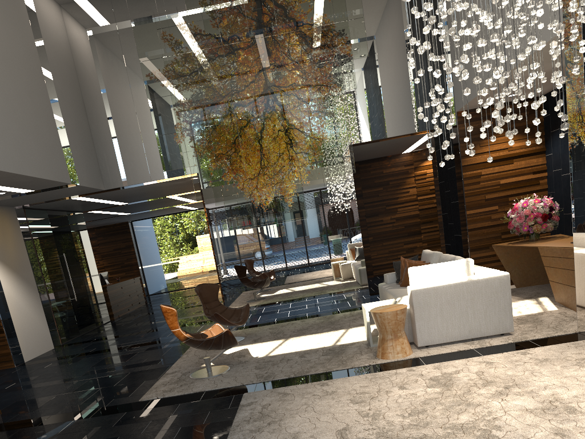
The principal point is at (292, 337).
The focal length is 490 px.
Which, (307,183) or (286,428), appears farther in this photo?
(307,183)

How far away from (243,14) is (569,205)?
5.76 m

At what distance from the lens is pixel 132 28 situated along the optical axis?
779 centimetres

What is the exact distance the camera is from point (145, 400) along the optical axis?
527cm

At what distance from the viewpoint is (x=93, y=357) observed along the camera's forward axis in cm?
823

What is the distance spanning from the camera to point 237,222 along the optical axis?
840 cm

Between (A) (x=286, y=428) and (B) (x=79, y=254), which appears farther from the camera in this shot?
(B) (x=79, y=254)

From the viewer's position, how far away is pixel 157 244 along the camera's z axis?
60.6ft

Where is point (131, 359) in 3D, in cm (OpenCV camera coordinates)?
(-246, 33, 754)

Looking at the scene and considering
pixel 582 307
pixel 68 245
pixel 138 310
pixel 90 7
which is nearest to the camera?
pixel 582 307

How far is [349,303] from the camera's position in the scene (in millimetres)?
9143

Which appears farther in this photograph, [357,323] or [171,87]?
[171,87]

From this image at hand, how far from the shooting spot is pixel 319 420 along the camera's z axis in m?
3.88

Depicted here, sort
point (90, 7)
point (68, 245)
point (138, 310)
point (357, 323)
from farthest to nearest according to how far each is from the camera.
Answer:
1. point (138, 310)
2. point (68, 245)
3. point (90, 7)
4. point (357, 323)

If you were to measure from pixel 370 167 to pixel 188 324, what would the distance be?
19.0 ft

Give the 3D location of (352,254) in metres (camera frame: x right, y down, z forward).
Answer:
(1.14, -1.59, 9.38)

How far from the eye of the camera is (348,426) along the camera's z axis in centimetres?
367

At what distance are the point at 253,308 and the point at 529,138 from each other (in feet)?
17.9

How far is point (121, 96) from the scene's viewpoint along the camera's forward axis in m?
8.87

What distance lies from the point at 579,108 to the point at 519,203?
2.75 meters

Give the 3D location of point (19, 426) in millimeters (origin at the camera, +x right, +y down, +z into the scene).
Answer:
(-2849, 921, 5145)

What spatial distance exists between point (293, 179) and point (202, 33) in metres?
2.64

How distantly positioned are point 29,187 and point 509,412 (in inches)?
296
